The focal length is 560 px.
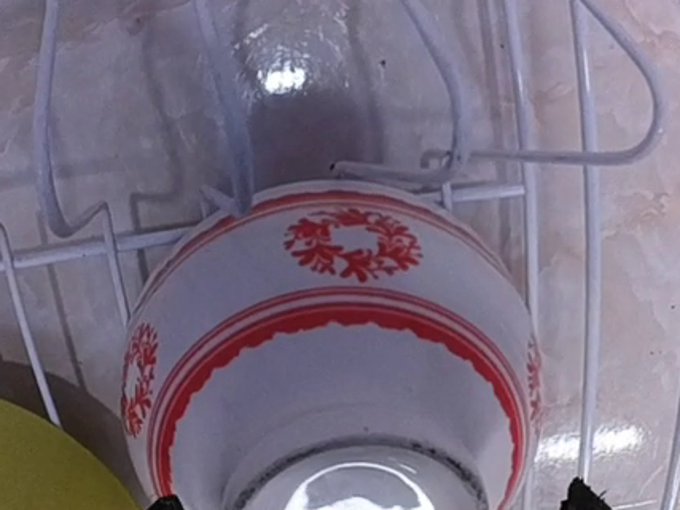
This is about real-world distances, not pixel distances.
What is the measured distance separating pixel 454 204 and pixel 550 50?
0.06m

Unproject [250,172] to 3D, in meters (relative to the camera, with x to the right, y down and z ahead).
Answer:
(-0.026, -0.023, 0.160)

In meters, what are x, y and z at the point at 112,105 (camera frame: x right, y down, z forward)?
(-0.067, -0.043, 0.153)

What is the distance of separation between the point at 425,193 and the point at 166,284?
8.4 centimetres

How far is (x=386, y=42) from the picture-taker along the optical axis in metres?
0.15

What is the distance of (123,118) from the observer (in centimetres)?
15.4

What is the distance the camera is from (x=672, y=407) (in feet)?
0.64

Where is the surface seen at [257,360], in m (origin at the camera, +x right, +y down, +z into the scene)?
(-0.015, 0.019, 0.099)

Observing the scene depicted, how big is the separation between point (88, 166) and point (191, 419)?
3.67 inches

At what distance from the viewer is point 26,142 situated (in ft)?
0.50

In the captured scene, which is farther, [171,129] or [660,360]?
[660,360]

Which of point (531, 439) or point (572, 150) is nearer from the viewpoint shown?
point (531, 439)

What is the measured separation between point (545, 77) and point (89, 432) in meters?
0.19

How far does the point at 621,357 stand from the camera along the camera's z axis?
0.611ft

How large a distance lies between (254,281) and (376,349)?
27mm

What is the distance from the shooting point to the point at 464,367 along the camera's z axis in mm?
104

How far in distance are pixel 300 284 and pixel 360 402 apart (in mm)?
25

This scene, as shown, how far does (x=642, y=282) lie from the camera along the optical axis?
0.591 ft

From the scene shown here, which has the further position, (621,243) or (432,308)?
(621,243)

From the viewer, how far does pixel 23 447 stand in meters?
0.13

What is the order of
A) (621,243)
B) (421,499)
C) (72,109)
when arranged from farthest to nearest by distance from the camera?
(621,243) → (72,109) → (421,499)

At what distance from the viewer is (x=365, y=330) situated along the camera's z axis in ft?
0.33

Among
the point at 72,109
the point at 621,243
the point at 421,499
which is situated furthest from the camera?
the point at 621,243
